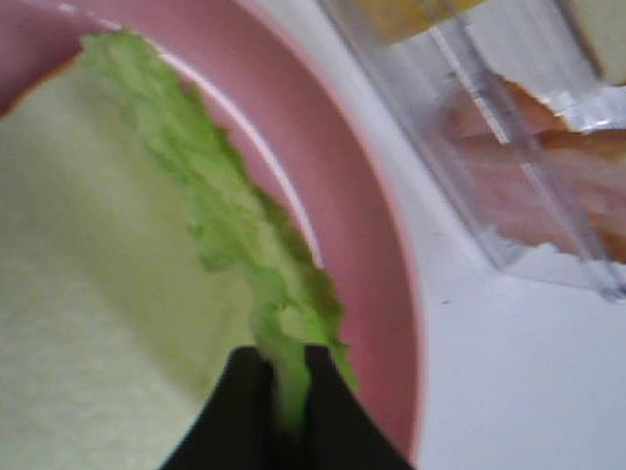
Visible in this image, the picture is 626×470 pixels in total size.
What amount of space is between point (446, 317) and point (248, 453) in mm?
171

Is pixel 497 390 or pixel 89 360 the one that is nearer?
pixel 89 360

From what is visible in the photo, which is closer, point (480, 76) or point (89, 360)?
point (89, 360)

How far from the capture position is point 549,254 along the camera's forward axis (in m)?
0.229

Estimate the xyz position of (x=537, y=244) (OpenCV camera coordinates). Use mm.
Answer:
(71, 3, 230)

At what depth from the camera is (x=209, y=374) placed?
0.555ft

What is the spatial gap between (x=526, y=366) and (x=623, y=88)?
124 millimetres

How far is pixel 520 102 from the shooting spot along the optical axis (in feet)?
0.718

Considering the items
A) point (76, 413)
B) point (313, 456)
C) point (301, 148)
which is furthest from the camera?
point (301, 148)

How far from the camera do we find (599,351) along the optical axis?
285mm

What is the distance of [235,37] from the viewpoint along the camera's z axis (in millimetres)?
183

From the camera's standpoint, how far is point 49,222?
157mm

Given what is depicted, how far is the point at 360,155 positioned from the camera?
7.67 inches

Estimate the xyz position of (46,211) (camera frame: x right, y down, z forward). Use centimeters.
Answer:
(-6.0, -0.5, 15.7)

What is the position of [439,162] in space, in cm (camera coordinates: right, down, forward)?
(4.3, -2.5, 24.3)

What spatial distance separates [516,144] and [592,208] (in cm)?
2.7

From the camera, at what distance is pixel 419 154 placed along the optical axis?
0.244m

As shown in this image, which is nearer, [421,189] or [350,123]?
[350,123]

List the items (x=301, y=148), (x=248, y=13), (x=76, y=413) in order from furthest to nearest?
(x=301, y=148) → (x=248, y=13) → (x=76, y=413)

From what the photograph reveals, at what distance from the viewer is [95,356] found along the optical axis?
6.26 inches

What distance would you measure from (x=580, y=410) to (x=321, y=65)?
164mm

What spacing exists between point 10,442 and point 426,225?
0.148 meters

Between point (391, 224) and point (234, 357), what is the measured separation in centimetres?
9.6
